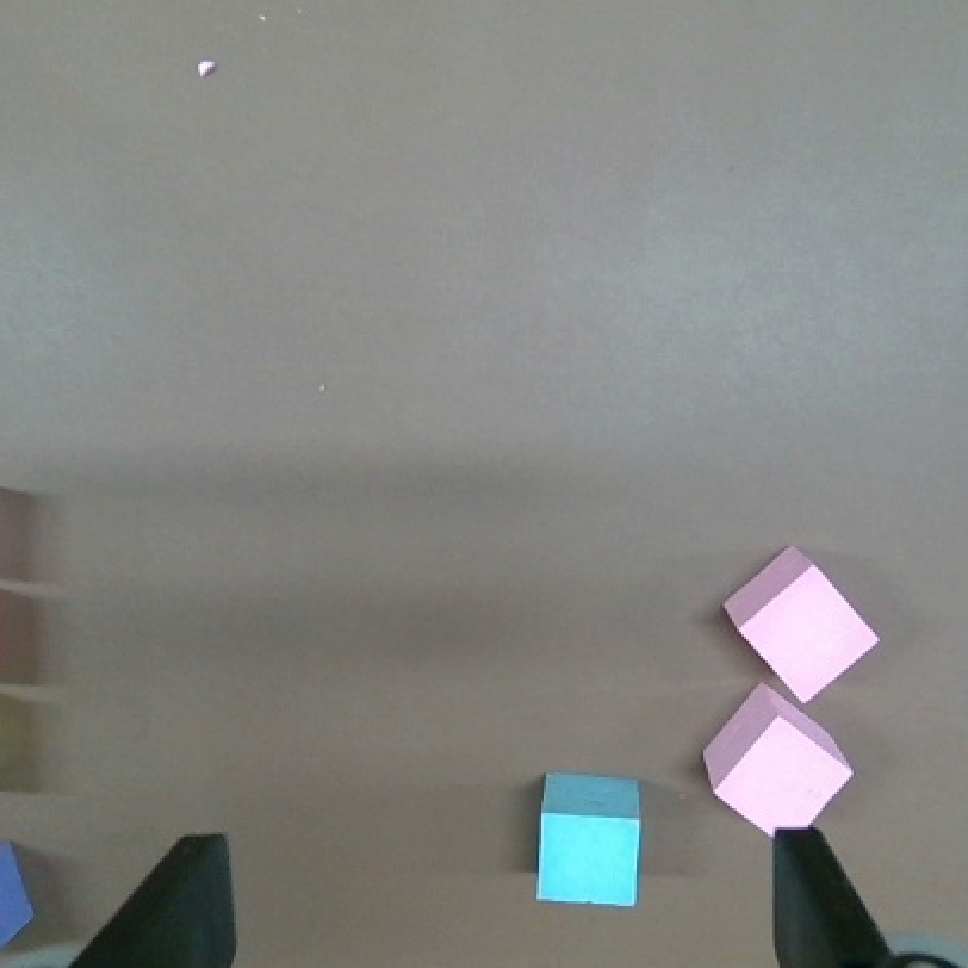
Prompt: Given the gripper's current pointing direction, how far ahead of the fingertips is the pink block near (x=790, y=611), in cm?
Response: 37.1 cm

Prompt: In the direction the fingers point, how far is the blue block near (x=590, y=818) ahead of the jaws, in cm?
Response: 38.4 cm

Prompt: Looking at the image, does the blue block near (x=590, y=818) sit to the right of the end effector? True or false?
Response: true

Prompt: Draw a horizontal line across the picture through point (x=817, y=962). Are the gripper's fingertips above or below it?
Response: above

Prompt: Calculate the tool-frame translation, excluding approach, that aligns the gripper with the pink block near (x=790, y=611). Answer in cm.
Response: 14.5 cm to the right; 4.5 cm down

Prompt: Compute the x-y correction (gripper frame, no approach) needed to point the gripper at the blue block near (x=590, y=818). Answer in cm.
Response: 2.9 cm to the right; 17.7 cm down

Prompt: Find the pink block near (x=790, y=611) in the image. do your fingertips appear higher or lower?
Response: lower

